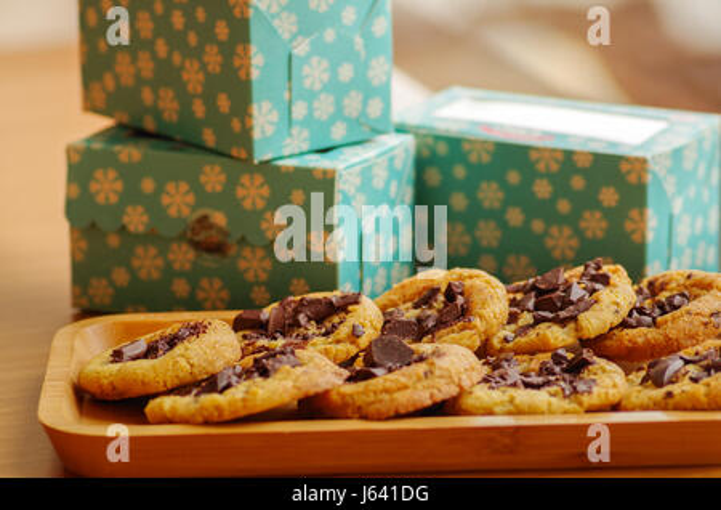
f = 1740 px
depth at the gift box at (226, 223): 78 cm.
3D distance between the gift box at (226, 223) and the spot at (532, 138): 15 cm.
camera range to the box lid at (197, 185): 78 cm.
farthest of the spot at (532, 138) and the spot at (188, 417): The spot at (532, 138).
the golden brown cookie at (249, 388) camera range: 63 cm.
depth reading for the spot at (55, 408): 65 cm.
